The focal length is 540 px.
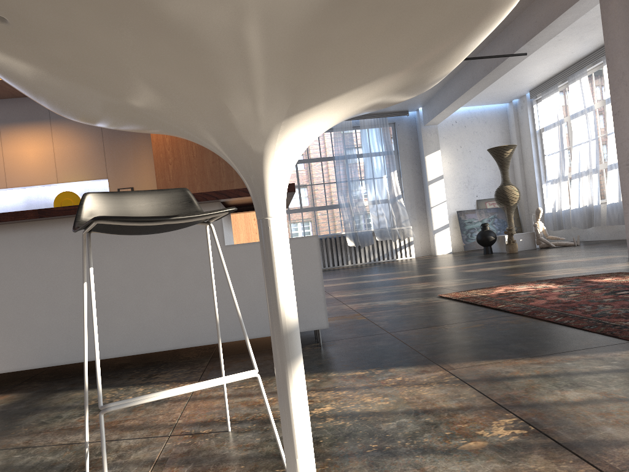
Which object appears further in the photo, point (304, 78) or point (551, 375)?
point (551, 375)

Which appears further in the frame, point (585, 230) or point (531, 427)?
point (585, 230)

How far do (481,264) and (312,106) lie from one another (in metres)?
8.31

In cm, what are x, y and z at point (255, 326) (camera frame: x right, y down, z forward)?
(-47, 45, 314)

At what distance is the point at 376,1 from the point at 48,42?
0.41 metres

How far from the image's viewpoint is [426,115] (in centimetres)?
1419

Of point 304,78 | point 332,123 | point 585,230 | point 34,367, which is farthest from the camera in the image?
point 585,230

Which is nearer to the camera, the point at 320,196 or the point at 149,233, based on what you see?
the point at 149,233

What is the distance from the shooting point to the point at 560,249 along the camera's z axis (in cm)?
1055

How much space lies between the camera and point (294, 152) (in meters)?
0.92

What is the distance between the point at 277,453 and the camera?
1.59 metres

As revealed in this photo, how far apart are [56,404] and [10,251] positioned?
950mm

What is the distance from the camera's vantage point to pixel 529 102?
14.5m

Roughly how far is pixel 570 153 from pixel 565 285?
966 centimetres

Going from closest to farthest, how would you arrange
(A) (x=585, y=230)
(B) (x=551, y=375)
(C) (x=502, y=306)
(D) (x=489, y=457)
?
(D) (x=489, y=457)
(B) (x=551, y=375)
(C) (x=502, y=306)
(A) (x=585, y=230)

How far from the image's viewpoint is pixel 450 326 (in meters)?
3.38

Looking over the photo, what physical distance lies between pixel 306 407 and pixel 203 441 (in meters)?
0.98

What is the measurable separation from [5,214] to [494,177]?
46.0 feet

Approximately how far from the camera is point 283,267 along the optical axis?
933mm

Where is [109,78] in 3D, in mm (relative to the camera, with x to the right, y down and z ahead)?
(-316, -234, 752)

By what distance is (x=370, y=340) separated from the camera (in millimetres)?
3245

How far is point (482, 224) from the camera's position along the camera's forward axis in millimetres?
11994

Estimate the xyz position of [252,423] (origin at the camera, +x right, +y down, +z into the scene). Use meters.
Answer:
(-0.30, 0.62, 1.90)
